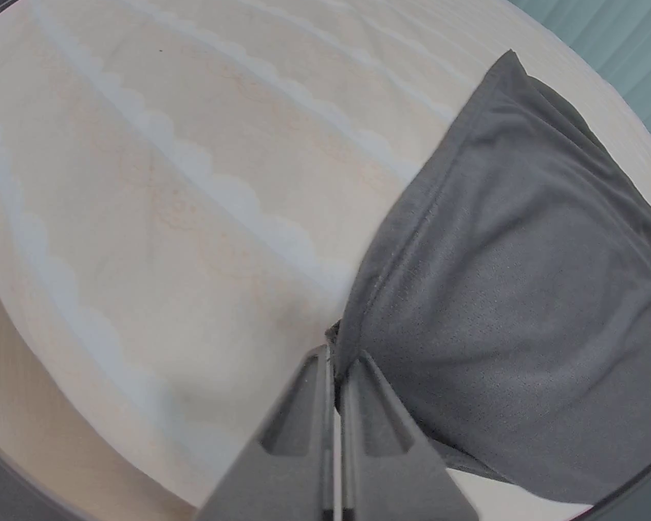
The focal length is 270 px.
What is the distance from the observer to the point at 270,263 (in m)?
0.104

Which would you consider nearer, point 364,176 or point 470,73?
point 364,176

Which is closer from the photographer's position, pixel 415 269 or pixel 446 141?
pixel 415 269

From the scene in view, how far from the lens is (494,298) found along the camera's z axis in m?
0.117

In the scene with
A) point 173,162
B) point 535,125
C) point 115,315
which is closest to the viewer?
point 115,315

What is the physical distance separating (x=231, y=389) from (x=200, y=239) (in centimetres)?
5.7

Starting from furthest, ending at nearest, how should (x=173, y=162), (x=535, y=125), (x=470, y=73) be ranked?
1. (x=470, y=73)
2. (x=535, y=125)
3. (x=173, y=162)

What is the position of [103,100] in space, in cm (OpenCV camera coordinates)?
(-12.7, -8.3, 10.6)

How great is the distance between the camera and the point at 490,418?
0.100 m

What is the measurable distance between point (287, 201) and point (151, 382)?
0.290 feet

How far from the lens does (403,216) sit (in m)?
0.121

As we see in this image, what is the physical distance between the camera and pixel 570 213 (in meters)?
0.158

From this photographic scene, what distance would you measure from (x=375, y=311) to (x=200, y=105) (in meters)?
0.133

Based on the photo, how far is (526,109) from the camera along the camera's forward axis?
18.8 centimetres

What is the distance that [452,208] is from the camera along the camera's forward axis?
0.423ft

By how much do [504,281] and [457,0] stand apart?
57.4 cm

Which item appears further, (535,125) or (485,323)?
(535,125)

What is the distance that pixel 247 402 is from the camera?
3.45 inches

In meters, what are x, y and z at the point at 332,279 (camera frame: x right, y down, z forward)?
(0.003, 0.007, 0.108)

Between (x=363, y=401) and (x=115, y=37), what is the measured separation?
0.263 m

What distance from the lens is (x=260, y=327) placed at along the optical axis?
96 millimetres

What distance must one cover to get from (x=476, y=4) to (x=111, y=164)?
714 millimetres

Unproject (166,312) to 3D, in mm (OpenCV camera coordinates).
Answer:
(-58, 21, 90)
